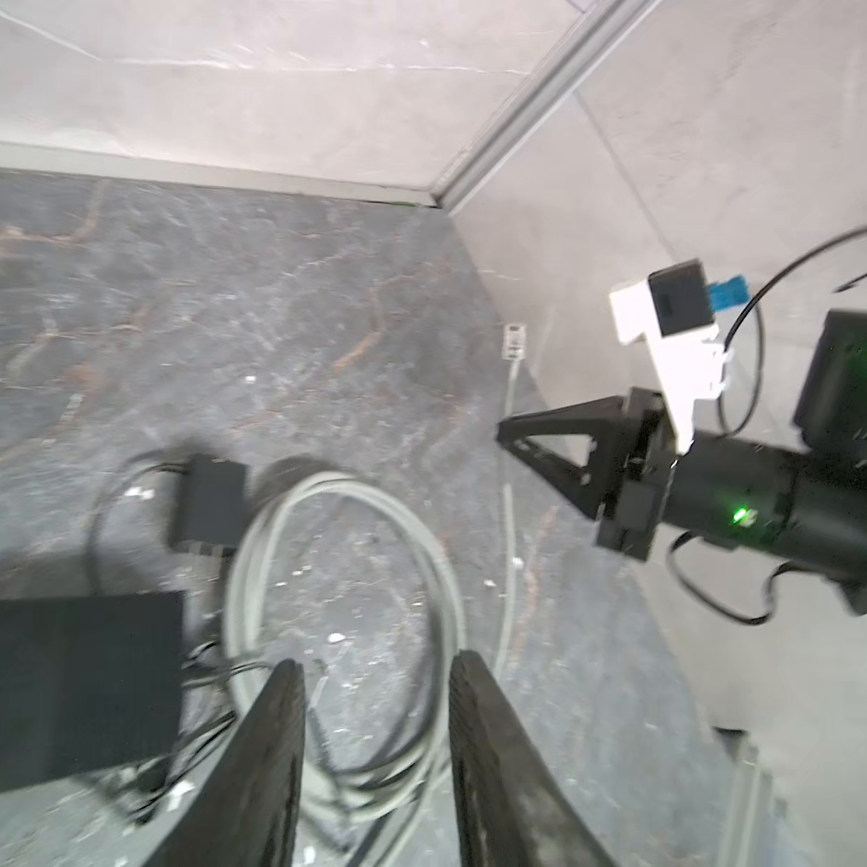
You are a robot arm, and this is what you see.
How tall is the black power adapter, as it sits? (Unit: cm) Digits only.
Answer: 2.2
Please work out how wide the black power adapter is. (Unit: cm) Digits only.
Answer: 4.0
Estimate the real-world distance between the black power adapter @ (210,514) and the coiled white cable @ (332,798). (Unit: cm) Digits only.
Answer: 16.9
